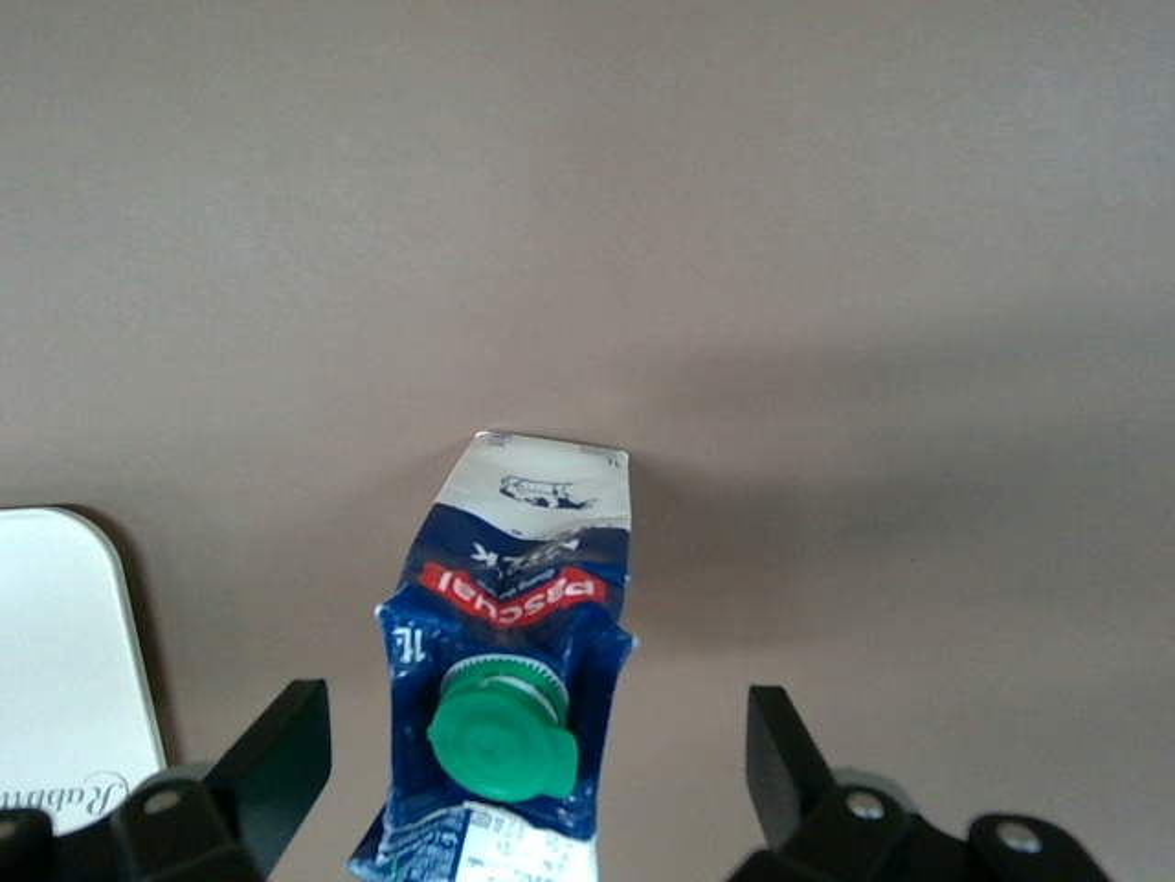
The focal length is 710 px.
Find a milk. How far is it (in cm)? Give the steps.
Position in the image: (505, 625)
Edge pixels: (385, 651), (617, 676)
Span in the image = √((617 - 385)² + (676 - 651)²) = 233 px
Real span ≈ 5.6 cm
Depth = focal length × real span / span in the image = 710 × 5.6 / 233 = 17.1 cm
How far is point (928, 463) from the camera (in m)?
0.347
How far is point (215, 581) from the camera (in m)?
0.367
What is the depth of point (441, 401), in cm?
34.4
